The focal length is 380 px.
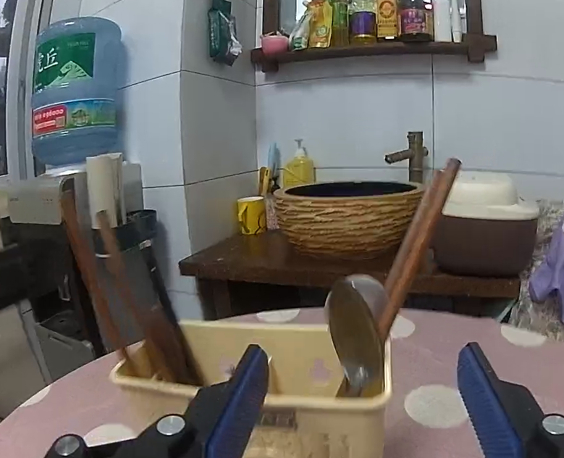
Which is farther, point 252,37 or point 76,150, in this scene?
point 252,37

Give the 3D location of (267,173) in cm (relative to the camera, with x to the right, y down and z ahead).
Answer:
(-5.1, -18.0, 124.0)

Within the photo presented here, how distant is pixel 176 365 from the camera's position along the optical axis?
0.717ft

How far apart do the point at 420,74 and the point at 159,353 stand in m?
1.101

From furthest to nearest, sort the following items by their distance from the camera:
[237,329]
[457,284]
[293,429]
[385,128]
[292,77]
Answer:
[292,77] → [385,128] → [457,284] → [237,329] → [293,429]

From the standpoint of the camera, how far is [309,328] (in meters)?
0.218

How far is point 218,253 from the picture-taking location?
0.986 metres

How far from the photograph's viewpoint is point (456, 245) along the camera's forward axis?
0.652m

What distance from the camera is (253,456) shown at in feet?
0.538

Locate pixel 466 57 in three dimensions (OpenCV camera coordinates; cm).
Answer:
(52.5, -53.2, 96.0)

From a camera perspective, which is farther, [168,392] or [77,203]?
[77,203]

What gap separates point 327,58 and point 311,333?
109.7cm

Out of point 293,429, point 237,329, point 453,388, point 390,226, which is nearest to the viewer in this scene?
point 293,429

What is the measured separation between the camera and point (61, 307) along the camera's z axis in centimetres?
95.4

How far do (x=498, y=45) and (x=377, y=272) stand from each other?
80.3 cm

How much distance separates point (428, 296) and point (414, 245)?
60.0cm

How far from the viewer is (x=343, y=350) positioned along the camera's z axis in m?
0.182

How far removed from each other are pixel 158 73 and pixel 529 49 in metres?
1.071

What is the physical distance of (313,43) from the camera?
3.495 feet

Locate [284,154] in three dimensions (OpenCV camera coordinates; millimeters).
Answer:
(4, -250, 1271)

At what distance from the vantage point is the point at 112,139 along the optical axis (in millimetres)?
965

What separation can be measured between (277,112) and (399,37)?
0.478 meters

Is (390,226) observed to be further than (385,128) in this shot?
No
